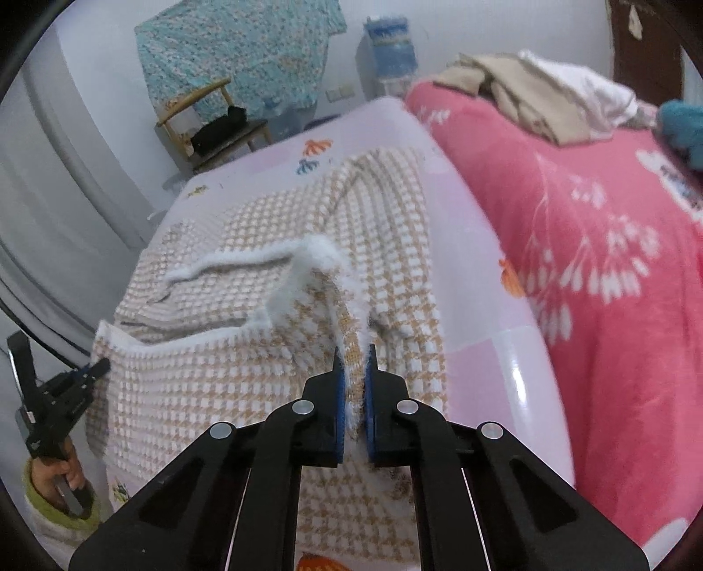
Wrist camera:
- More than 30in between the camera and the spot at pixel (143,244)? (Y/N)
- Y
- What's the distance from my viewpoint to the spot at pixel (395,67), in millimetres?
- From the lens, the spot at pixel (395,67) is about 1075mm away.
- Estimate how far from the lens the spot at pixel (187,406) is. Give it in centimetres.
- The range from the camera to the spot at pixel (187,406) is 15.2cm.
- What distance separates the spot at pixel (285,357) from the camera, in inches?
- From the lens, the spot at pixel (285,357) is about 6.3in away.
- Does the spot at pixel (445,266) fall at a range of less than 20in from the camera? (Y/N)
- Y
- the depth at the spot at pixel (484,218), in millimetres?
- From the lens, the spot at pixel (484,218) is about 227mm away.
